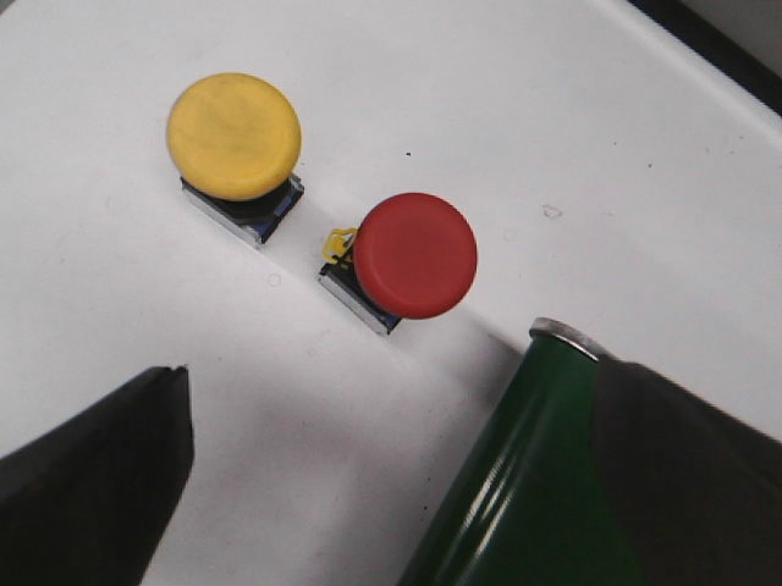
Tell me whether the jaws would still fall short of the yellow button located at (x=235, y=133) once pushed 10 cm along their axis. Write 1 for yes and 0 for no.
0

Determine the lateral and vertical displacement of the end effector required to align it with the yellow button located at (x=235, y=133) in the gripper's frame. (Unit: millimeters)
In the gripper's own frame, pointing the fingers straight at the yellow button located at (x=235, y=133) calls for a shift of 44 mm left and 47 mm up.

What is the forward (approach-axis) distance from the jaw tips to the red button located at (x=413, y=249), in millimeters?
Estimated 74 mm.

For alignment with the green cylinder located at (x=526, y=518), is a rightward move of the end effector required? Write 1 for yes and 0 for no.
1

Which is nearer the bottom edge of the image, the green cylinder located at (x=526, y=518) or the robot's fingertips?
The green cylinder located at (x=526, y=518) is nearer the bottom of the image than the robot's fingertips.

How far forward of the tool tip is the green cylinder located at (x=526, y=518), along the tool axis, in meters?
Roughly 0.044 m.

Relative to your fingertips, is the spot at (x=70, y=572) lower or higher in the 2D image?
The spot at (x=70, y=572) is lower in the 2D image.

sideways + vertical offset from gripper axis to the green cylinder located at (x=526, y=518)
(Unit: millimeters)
The alignment correction needed for the green cylinder located at (x=526, y=518) in gripper coordinates is 40 mm right and 60 mm down.

